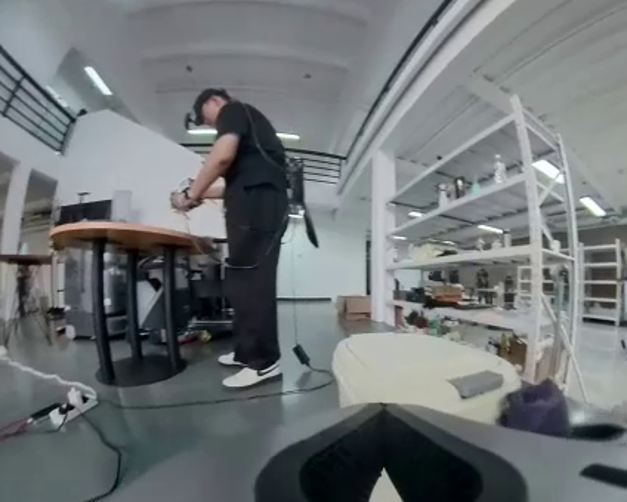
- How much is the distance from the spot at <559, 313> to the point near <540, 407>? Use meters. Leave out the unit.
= 1.06
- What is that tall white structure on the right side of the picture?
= It is a metal shelving unit with bottles and other items on it.
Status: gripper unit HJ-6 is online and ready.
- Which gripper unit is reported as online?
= The unit reported as online is HJ-6.
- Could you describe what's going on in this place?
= A person dressed in dark clothes stands at a round wooden-topped table, working with their hands in a large indoor space with a high ceiling. White metal shelves holding bottles and assorted items stand on the right, and cables run across the grey floor.
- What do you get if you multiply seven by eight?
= Seven multiplied by eight is fifty-six.
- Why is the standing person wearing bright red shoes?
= They aren't red; the shoes are white.
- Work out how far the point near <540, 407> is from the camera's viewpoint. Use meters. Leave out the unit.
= 0.10
